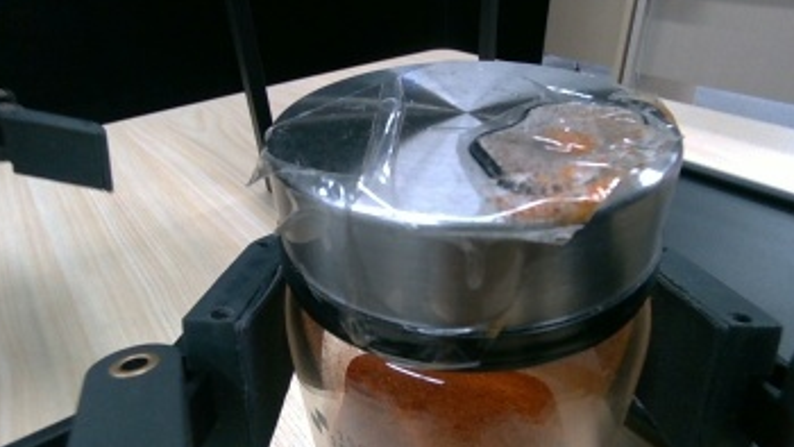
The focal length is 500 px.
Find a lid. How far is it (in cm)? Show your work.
Location: (472, 175)
Edge pixels: (276, 187), (660, 228)
Apparent size = sqrt((660 - 276)**2 + (228 - 187)**2) = 386 px
True size ~ 4.7 cm
Distance from the camera = focal length * true size / apparent size = 500 * 4.7 / 386 = 6.1 cm
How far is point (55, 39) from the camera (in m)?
1.06
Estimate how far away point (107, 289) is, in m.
0.26
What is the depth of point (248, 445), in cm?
7.4
